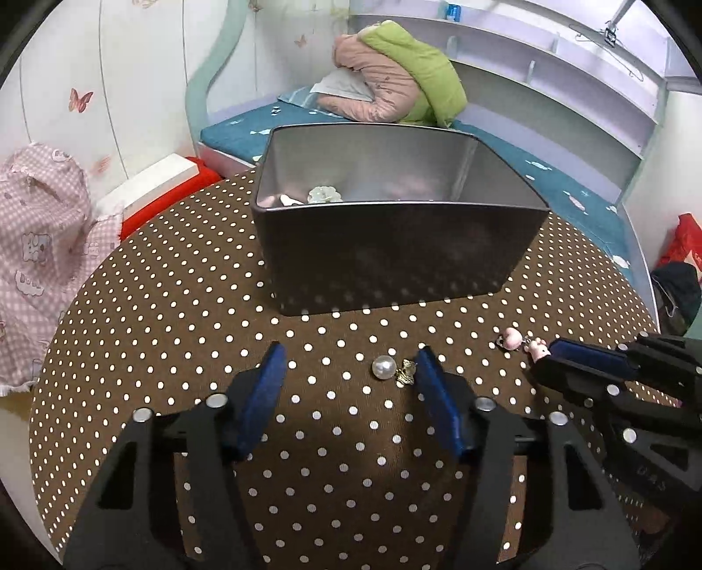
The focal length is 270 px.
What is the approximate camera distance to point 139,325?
126 mm

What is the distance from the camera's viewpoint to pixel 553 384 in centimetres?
10.4

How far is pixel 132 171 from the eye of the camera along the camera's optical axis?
86.2cm

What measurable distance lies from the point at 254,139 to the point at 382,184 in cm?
99.5

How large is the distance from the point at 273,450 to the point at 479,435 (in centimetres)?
8.4

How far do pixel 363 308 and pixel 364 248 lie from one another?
44mm

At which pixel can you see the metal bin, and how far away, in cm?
(394,254), 11.5 cm

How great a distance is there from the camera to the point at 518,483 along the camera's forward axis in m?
0.08

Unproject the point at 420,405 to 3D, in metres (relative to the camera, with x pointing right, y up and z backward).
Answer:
(0.032, -0.058, -0.113)

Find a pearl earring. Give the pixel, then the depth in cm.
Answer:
(382, 366), 11.8 cm

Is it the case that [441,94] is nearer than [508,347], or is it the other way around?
[508,347]

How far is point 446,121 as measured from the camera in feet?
3.49

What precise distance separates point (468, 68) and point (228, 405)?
1705mm

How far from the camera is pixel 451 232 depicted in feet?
0.36

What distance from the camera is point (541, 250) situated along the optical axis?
0.19 m

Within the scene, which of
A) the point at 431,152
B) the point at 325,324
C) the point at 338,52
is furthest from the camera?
the point at 338,52

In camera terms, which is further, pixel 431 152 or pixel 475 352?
pixel 431 152

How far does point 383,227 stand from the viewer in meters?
0.10

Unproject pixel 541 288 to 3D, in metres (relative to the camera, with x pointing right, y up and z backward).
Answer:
(0.140, -0.005, -0.162)

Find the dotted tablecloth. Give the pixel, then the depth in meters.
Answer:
(176, 307), 0.137 meters
